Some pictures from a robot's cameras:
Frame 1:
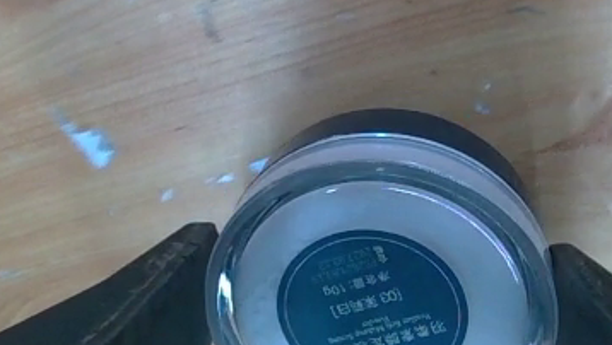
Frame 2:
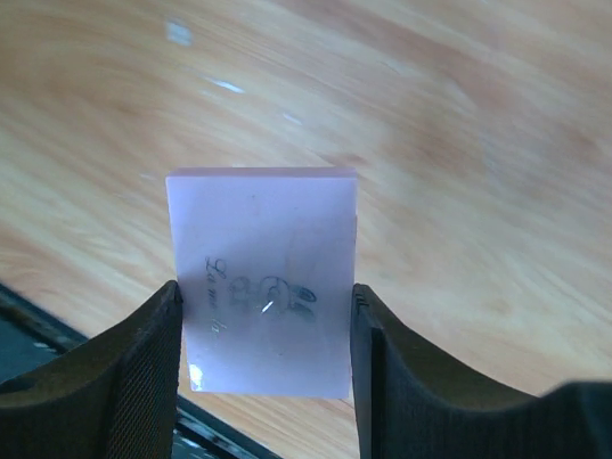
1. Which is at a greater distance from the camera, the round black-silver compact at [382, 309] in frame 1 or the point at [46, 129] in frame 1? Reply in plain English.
I think the point at [46, 129] in frame 1.
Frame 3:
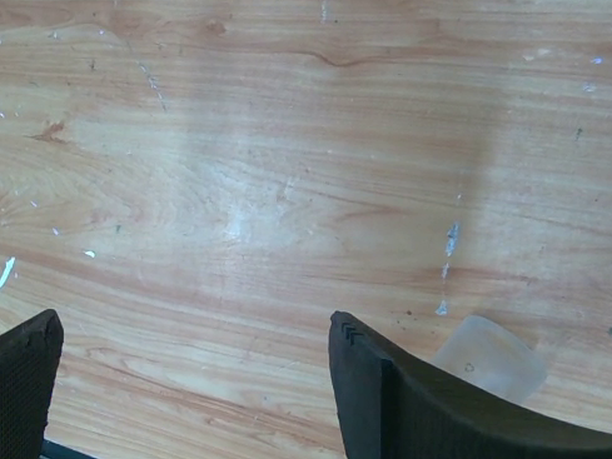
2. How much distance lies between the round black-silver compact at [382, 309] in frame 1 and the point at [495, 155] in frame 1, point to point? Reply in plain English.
Just about 0.040 m.
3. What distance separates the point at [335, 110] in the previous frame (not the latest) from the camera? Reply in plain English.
The depth is 0.251 m.
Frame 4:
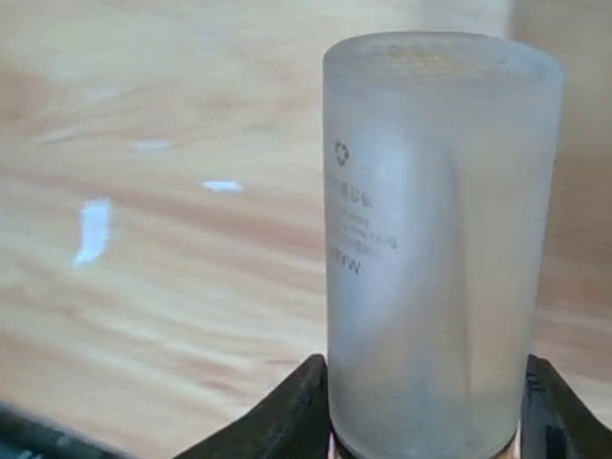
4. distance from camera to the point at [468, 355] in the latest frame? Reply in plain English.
Its depth is about 0.114 m.
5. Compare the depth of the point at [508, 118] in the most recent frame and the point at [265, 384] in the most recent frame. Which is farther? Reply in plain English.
The point at [265, 384] in the most recent frame sits farther back.
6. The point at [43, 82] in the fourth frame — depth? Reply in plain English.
It's roughly 0.248 m from the lens.
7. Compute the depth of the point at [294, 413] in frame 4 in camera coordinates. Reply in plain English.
The camera is 0.111 m from the point at [294, 413] in frame 4.
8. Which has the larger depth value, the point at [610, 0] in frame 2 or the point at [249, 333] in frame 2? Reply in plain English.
the point at [610, 0] in frame 2
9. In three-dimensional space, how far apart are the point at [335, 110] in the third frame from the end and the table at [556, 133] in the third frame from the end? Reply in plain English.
approx 0.103 m
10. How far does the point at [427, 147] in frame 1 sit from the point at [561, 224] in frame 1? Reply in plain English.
Best guess: 0.043 m.
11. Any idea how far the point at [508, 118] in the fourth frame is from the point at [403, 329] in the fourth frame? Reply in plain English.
0.035 m or so.
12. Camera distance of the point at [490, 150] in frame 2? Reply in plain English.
It's 0.235 m away.
